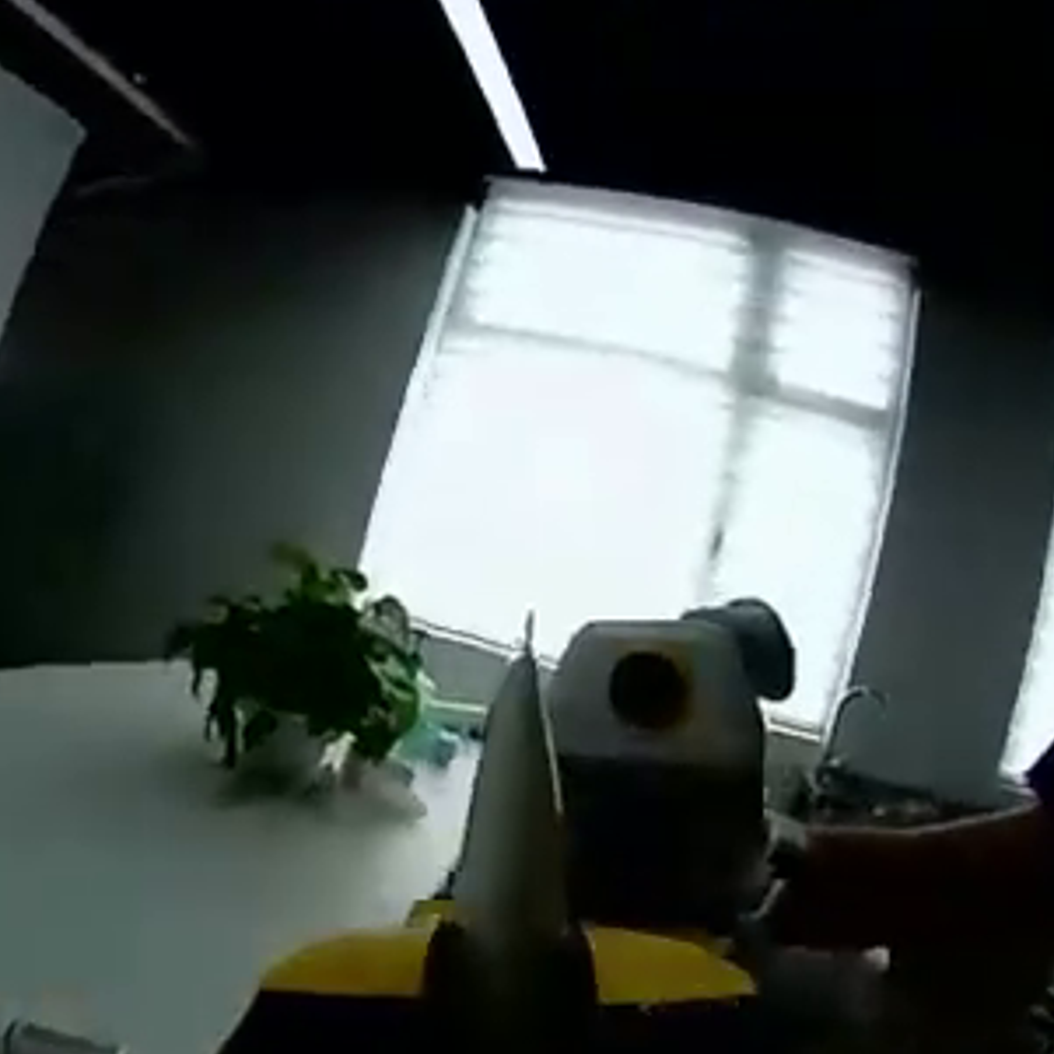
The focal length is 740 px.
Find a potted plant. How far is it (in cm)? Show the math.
Position in the image: (309, 663)
Endpoints: (244, 596), (372, 759)
Apparent size = √((372 − 244)² + (759 − 596)²) = 207 px
Physical size ≈ 32.0 cm
Distance = focal length × physical size ÷ apparent size = 740 × 32.0 ÷ 207 = 114.4 cm
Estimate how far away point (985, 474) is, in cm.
215.4
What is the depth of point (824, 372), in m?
2.372
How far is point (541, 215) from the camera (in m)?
2.673
